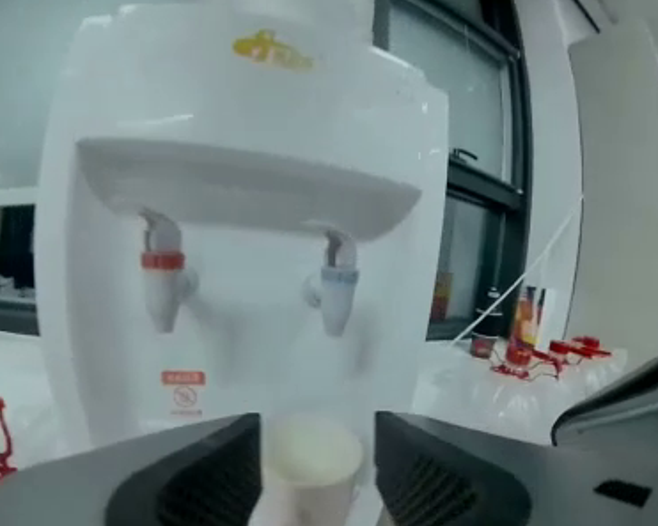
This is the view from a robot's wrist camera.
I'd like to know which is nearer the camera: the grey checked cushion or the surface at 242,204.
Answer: Not in the image.
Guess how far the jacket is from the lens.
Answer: Not visible.
Locate a red tap and estimate the distance from the camera (centimeters).
Answer: 162,286, 12.7 cm
